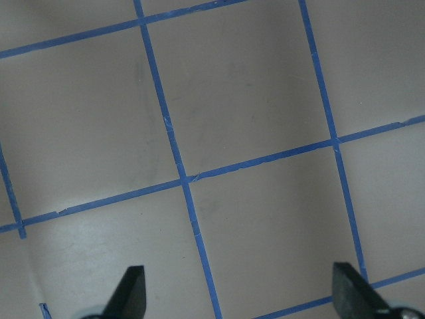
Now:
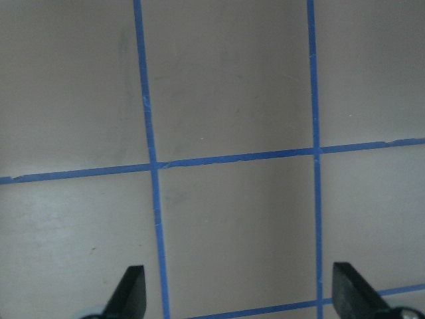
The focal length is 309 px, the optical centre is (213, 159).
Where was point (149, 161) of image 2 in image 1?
[179, 177]
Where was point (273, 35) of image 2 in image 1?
[274, 41]
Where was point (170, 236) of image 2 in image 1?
[210, 245]
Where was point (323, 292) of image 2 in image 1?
[367, 278]
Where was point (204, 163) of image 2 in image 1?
[230, 171]
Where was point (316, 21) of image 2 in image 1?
[312, 21]
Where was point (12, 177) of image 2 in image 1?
[57, 212]
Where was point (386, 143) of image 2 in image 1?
[401, 123]
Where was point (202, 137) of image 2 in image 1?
[224, 147]
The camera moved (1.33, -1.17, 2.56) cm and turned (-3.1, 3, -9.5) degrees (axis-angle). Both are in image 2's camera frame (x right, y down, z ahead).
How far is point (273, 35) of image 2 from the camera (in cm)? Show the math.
Match in image 1: (274, 41)
Lens distortion: small
Without the rotation = (274, 41) rotated by (3.1, -3, 9.5) degrees = (279, 33)
Shift in x = 279 − 273 = 6 px, too small to triangulate
Depth ≈ 42.9 cm
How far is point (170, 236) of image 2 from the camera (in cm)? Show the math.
Match in image 1: (210, 245)
Lens distortion: small
Without the rotation = (210, 245) rotated by (3.1, -3, 9.5) degrees = (181, 225)
Shift in x = 181 − 170 = 11 px
Pixels from centre = 181 − 213 = -32 px
Depth = (focal length × move right − pixels from centre × move ahead) ÷ shift = (309 × 1.33 − (-32) × 2.56) ÷ 11 = (410.97 − (-81.92)) ÷ 11 = 492.89 ÷ 11 = 44.8 cm
